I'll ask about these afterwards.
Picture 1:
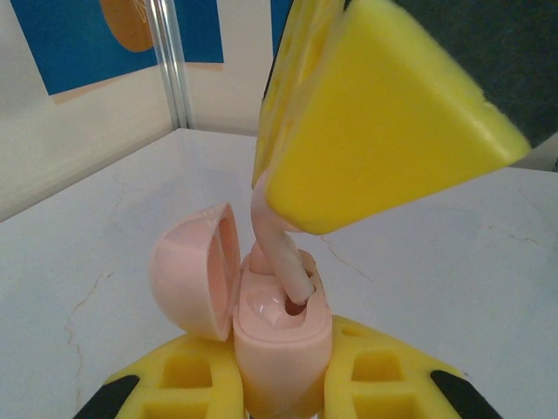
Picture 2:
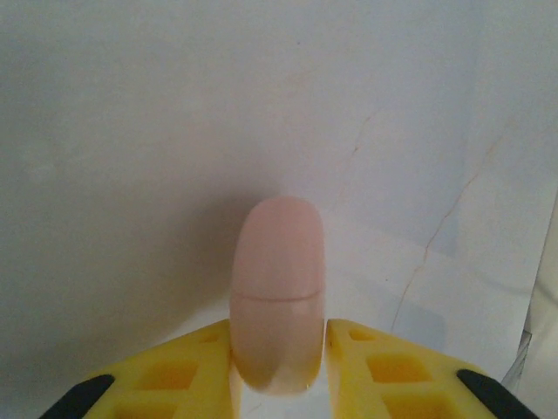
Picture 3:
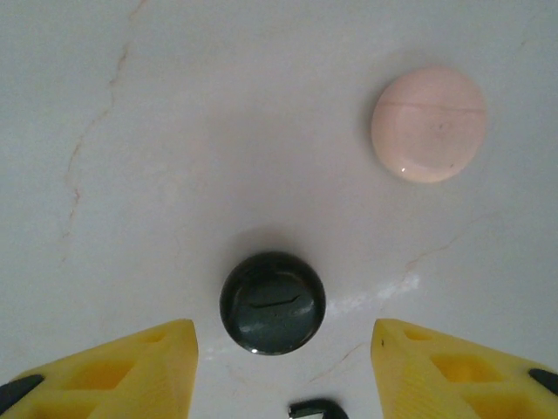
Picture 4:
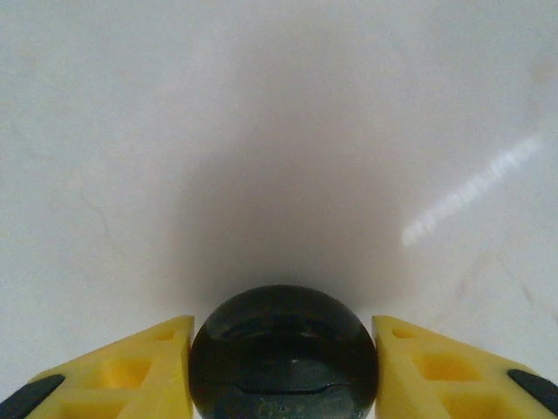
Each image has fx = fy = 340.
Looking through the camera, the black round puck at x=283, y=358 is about 3.0 inches away.
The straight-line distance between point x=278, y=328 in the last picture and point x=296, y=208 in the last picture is 1.3 inches.
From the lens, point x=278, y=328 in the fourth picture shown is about 3.0 inches away.
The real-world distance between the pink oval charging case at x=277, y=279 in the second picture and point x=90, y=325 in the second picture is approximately 1.9 inches.
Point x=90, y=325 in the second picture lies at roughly 3.1 inches from the camera.
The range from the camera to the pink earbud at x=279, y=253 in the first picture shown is 2.9 inches.
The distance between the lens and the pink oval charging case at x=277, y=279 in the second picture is 2.5 inches.
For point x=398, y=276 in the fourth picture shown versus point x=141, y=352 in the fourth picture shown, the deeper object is point x=398, y=276 in the fourth picture shown.
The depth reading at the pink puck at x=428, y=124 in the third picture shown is 5.6 inches.
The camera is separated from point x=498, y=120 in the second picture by 8.1 inches.
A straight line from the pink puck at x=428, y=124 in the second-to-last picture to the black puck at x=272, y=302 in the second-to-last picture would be 3.9 inches long.
